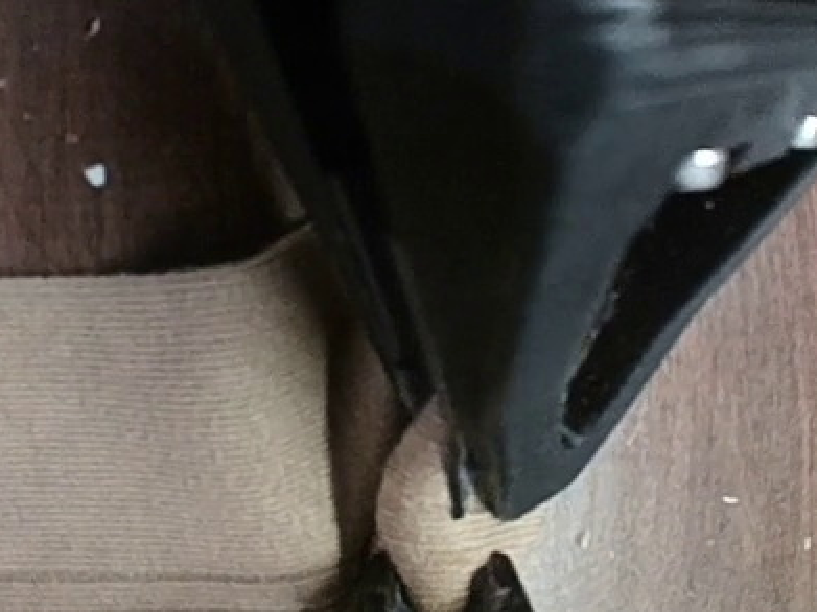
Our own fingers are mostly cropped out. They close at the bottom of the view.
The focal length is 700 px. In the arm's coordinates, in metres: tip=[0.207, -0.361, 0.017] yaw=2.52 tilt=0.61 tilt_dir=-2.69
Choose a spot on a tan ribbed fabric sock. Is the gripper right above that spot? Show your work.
Tan ribbed fabric sock: at (95, 487)
Spot straight below the gripper: (439, 586)
Gap right in the picture ≈ -0.049 m
Gap up in the picture ≈ 0.014 m
Picture right, in the arm's axes = (cos(yaw), sin(yaw)) = (cos(2.52), sin(2.52)) = (-0.813, 0.582)
Picture up, in the arm's axes = (-sin(yaw), cos(yaw)) = (-0.582, -0.813)
Move = gap right × picture right + gap up × picture up = -0.049 × (-0.813, 0.582) + 0.014 × (-0.582, -0.813) = (0.032, -0.040) m
New position = tip + move = (0.207, -0.361) + (0.032, -0.040) = (0.239, -0.401) m
Length of the move = √(0.032² + (-0.040)²) = 0.051 m
Lined up (within 0.02 m)? 0.051 ≥ 0.02, so no
